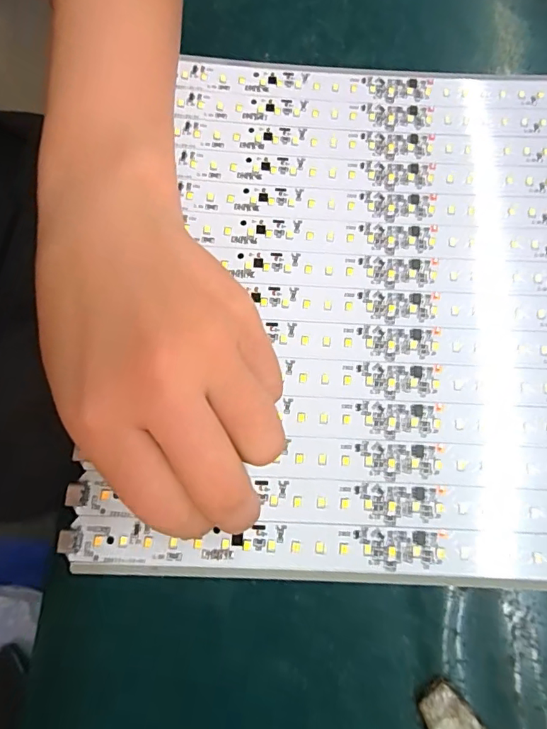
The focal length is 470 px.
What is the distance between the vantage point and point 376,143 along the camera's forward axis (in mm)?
225

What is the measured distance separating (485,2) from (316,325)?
0.726ft

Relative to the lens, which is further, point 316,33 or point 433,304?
point 316,33

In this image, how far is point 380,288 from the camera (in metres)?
0.22

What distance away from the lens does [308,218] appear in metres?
0.22

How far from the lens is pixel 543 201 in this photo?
0.701ft

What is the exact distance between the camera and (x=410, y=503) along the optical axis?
0.21 meters

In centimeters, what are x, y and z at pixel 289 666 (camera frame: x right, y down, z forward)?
(0.9, 11.5, 20.8)

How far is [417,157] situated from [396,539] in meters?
0.18

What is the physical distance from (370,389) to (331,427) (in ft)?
0.08

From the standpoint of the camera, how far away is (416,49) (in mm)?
244

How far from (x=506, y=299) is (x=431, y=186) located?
0.07 metres

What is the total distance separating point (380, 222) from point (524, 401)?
0.347ft

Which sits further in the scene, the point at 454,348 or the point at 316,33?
the point at 316,33

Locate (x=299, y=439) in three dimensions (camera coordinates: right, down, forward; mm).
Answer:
(13, 29, 213)

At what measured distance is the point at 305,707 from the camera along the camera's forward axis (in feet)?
0.68

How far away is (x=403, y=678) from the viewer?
0.21m

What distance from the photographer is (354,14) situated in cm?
24.3

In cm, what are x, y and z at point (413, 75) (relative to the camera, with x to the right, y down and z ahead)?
(7.7, -15.9, 22.8)

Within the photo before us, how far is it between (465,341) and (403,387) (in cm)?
3.6

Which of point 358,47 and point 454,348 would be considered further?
point 358,47
